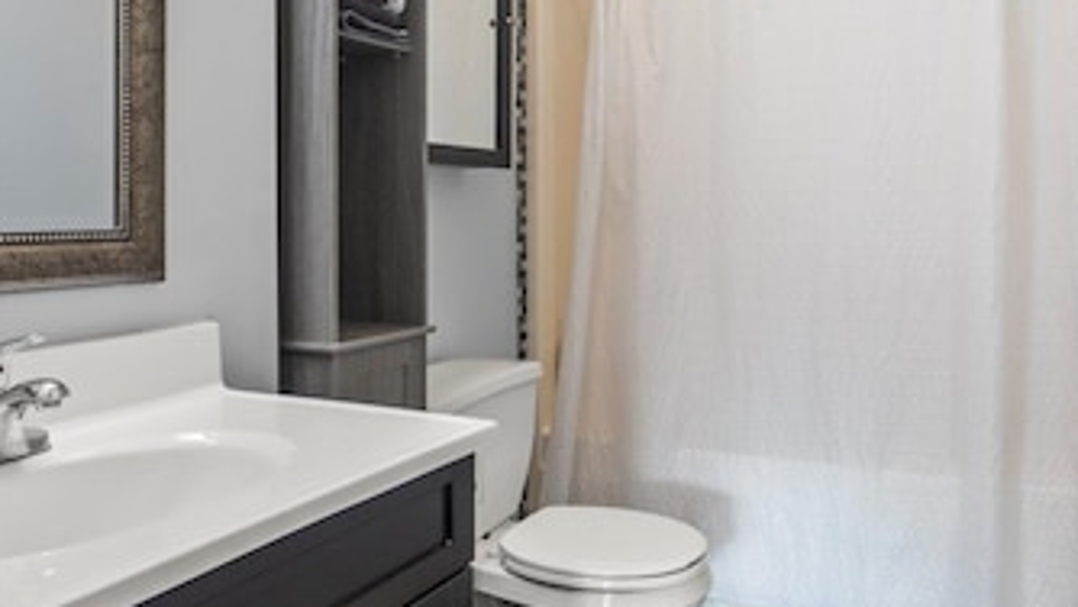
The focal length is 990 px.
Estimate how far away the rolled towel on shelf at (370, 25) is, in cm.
177.2
